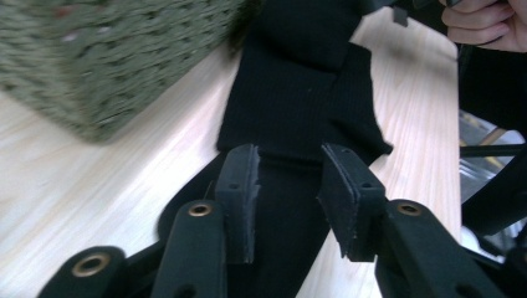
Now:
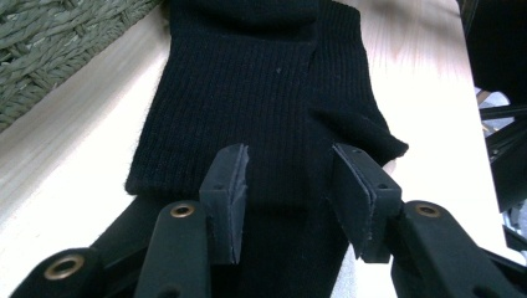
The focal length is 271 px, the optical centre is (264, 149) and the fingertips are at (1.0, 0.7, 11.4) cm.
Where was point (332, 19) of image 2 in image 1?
[350, 56]
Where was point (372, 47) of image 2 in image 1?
[379, 79]
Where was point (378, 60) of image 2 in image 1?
[382, 88]
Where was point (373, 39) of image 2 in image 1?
[381, 73]
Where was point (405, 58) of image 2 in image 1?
[404, 89]
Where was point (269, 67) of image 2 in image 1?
[303, 87]
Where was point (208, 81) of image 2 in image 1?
[262, 92]
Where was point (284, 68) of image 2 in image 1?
[313, 88]
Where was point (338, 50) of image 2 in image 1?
[352, 78]
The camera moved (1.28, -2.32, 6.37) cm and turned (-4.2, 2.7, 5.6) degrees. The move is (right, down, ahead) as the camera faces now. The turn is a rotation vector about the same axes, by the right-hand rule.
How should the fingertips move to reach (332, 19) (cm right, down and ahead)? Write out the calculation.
Same point in image 1: (350, 56)
Lens distortion: small
With the camera's turn undone = (350, 56) rotated by (4.2, -2.7, -5.6) degrees = (328, 27)
Parallax in y = 27 - 19 = 8 px, too small to triangulate
Estimated depth: about 18.9 cm
Right of the camera = (x - centre x) * depth / focal length = (332 - 264) * 18.9 / 271 = 4.7 cm
Down from the camera = (y - centre y) * depth / focal length = (19 - 149) * 18.9 / 271 = -9.1 cm
Offset = (right, down, depth) - fingertips = (4.7, -9.1, 18.9) - (1.0, 0.7, 11.4) = (3.7, -9.8, 7.5) cm
Would closing now pinch that exact spot? no
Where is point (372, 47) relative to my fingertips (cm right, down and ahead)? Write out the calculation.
Same point in image 1: (379, 79)
Lens distortion: small, but the parallax is too slight for a reliable depth
Estimated depth: about 20.0 cm
Right of the camera = (x - centre x) * depth / focal length = (372 - 264) * 20.0 / 271 = 8.0 cm
Down from the camera = (y - centre y) * depth / focal length = (47 - 149) * 20.0 / 271 = -7.5 cm
Offset = (right, down, depth) - fingertips = (8.0, -7.5, 20.0) - (1.0, 0.7, 11.4) = (7.0, -8.2, 8.6) cm
Would closing now pinch that exact spot? no
